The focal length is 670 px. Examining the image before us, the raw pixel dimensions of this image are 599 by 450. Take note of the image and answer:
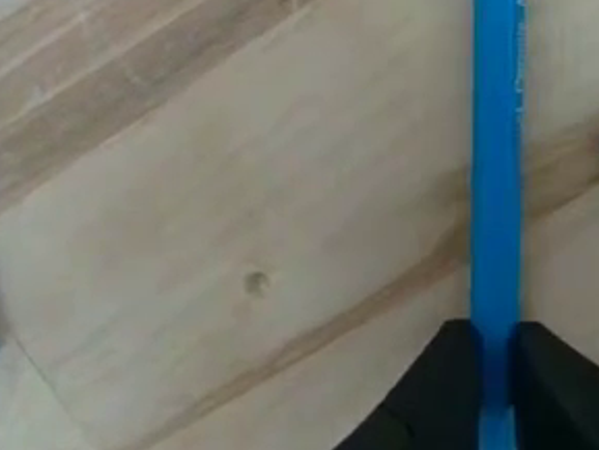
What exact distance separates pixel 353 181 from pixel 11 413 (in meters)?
0.07

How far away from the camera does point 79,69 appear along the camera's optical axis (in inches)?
4.43

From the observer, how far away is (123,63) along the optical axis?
111 mm

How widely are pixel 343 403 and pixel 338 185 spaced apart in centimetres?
3.6

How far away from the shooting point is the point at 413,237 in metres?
0.10

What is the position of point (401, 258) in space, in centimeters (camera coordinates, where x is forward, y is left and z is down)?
(10.5, -1.6, 0.5)

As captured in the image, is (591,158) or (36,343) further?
(36,343)

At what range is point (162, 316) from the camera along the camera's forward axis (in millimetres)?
117

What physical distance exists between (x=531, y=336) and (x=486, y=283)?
11mm

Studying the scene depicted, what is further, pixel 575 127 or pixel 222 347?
pixel 222 347

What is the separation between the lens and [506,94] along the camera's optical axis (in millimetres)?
94

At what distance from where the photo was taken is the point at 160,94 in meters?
0.11

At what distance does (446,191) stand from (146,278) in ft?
0.17

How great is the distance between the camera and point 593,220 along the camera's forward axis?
96mm

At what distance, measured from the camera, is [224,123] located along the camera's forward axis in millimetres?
108

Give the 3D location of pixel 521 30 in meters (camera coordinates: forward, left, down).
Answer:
(0.093, -0.032, -0.028)

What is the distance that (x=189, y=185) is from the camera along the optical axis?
0.366ft

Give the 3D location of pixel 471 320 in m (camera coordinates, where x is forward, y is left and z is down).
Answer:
(0.100, -0.027, 0.015)

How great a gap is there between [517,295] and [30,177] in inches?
3.16

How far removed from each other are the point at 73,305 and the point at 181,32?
49mm
